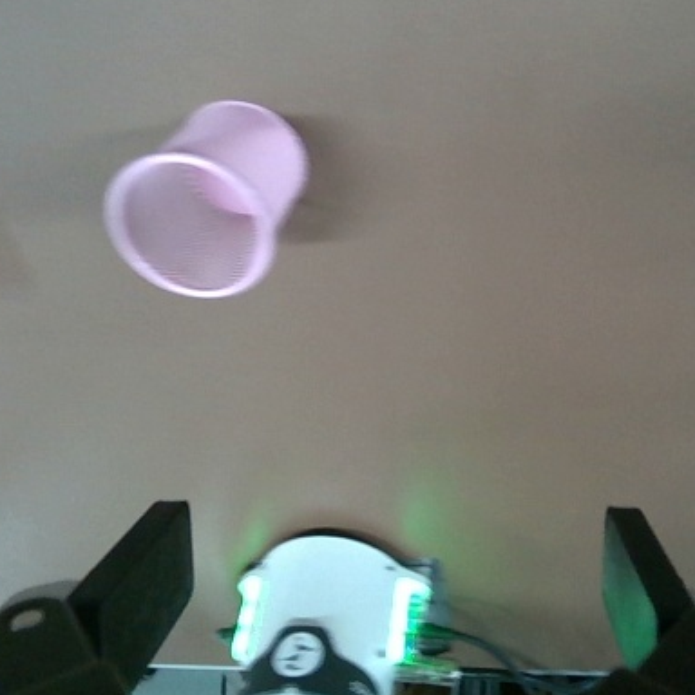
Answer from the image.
1. Should the TCP slide left or right to align with the pink cup at [196, 212]?
left
2. How far must I push the gripper forward so the fingertips line up with the pink cup at [196, 212]?
30.8 cm
3. Q: Based on the wrist camera image, which vertical direction must the end effector shift to point directly at the pink cup at [196, 212]?
up
